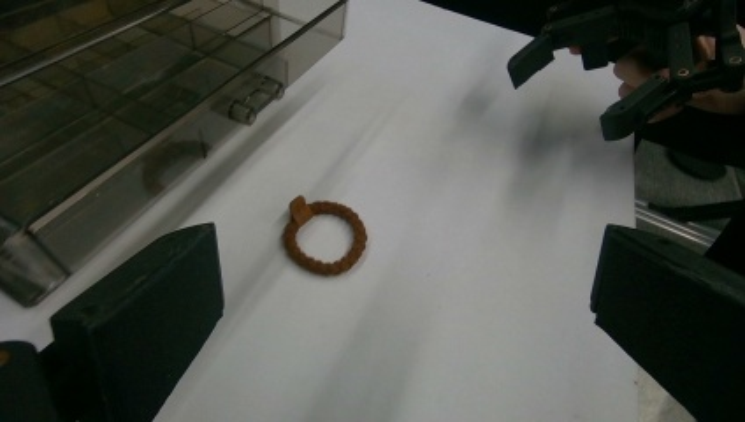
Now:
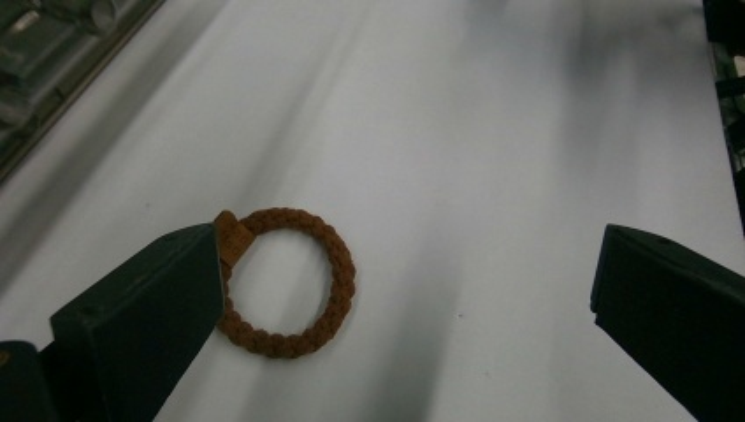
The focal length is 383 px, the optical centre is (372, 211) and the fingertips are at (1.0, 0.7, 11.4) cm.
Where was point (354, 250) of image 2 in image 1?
[368, 228]
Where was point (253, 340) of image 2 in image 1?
[305, 261]
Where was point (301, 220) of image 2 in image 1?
[340, 209]
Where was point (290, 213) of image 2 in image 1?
[335, 204]
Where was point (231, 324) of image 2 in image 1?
[295, 251]
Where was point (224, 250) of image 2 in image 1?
[297, 214]
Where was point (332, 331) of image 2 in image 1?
[350, 264]
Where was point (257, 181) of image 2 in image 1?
[319, 188]
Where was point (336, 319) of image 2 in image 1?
[353, 258]
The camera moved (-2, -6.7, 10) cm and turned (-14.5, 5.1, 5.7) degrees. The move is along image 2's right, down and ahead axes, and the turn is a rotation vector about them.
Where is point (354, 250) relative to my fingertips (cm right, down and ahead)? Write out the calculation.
In image 1: (368, 228)
Lens distortion: small
Without the rotation = (368, 228) rotated by (14.5, -5.1, -5.7) degrees = (330, 132)
Disparity in y = 132 - 250 = -118 px
Pixels from centre = 132 - 211 = -79 px
Depth = (focal length · move down - pixels from centre · move ahead) / disparity = (383 · (-6.7) - (-79) · 10) / (-118) = (-2566.1 - (-790)) / (-118) = -1776.1 / (-118) = 15.1 cm
Right of the camera = (x - centre x) · depth / focal length = (354 - 372) · 15.1 / 383 = -0.7 cm
Down from the camera = (y - centre y) · depth / focal length = (250 - 211) · 15.1 / 383 = 1.5 cm
Offset = (right, down, depth) - fingertips = (-0.7, 1.5, 15.1) - (1.0, 0.7, 11.4) = (-1.7, 0.8, 3.7) cm
Between the fingers? no
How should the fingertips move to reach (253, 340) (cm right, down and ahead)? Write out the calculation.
In image 1: (305, 261)
Lens distortion: small
Without the rotation = (305, 261) rotated by (14.5, -5.1, -5.7) degrees = (270, 172)
Disparity in y = 172 - 340 = -168 px
Pixels from centre = 172 - 211 = -39 px
Depth = (focal length · move down - pixels from centre · move ahead) / disparity = (383 · (-6.7) - (-39) · 10) / (-168) = (-2566.1 - (-390)) / (-168) = -2176.1 / (-168) = 13.0 cm
Right of the camera = (x - centre x) · depth / focal length = (253 - 372) · 13.0 / 383 = -4.0 cm
Down from the camera = (y - centre y) · depth / focal length = (340 - 211) · 13.0 / 383 = 4.4 cm
Offset = (right, down, depth) - fingertips = (-4.0, 4.4, 13.0) - (1.0, 0.7, 11.4) = (-5.0, 3.7, 1.6) cm
Between the fingers? no
